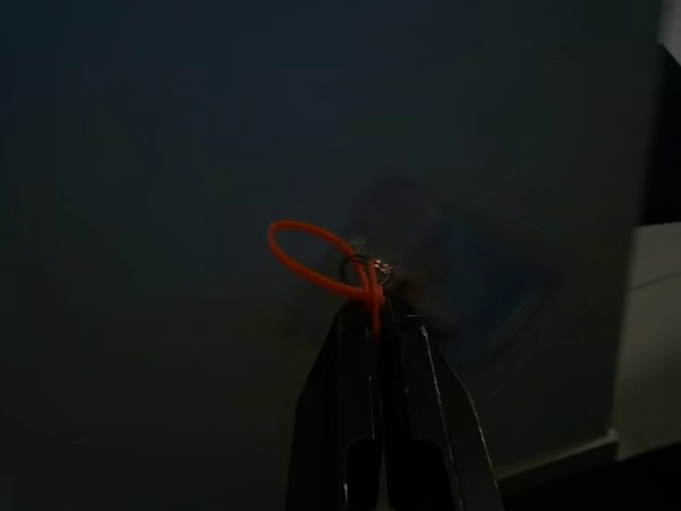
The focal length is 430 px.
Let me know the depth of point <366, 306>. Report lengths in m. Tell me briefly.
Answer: The estimated depth of point <366, 306> from the camera is 0.093 m.
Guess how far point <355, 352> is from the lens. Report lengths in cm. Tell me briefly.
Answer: From the lens, point <355, 352> is about 8.3 cm away.
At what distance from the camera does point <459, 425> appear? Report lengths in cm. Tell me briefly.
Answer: The z-distance from the camera to point <459, 425> is 7.0 cm.
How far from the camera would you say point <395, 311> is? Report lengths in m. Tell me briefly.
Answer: Relative to the camera, point <395, 311> sits at a depth of 0.090 m.
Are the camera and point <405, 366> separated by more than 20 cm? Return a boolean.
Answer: false
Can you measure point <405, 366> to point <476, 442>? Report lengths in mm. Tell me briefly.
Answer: Point <405, 366> and point <476, 442> sit about 16 mm from each other.
